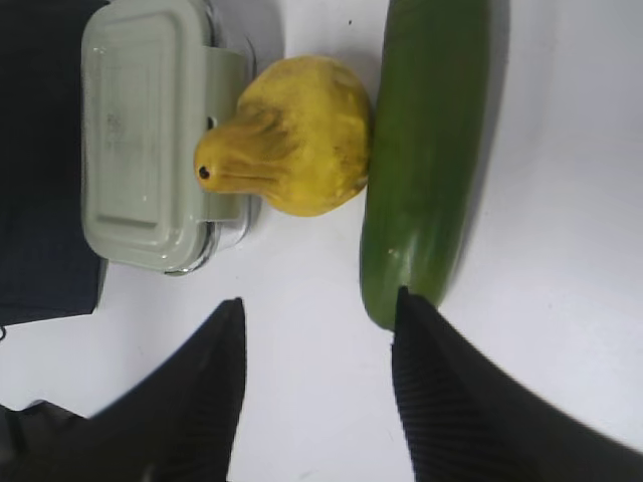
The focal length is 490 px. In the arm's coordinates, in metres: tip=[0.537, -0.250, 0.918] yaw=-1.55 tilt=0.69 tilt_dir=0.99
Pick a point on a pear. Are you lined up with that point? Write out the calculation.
Pear: pixel (292, 137)
Where the gripper would land if lowered straight down: (450, 273)
Offset right in the image: about -0.056 m
Offset up in the image: about 0.056 m
Image right, in the arm's axes = (cos(yaw), sin(yaw)) = (cos(-1.55), sin(-1.55)) = (0.021, -1.000)
Image up, in the arm's axes = (-sin(yaw), cos(yaw)) = (1.000, 0.021)
Move = offset right * image right + offset up * image up = -0.056 * (0.021, -1.000) + 0.056 * (1.000, 0.021) = (0.055, 0.057) m
New position = tip + move = (0.537, -0.250) + (0.055, 0.057) = (0.592, -0.193) m
Length of the move = sqrt(0.055^2 + 0.057^2) = 0.079 m
Lined up (within 0.02 m)? 0.079 >= 0.02, so no
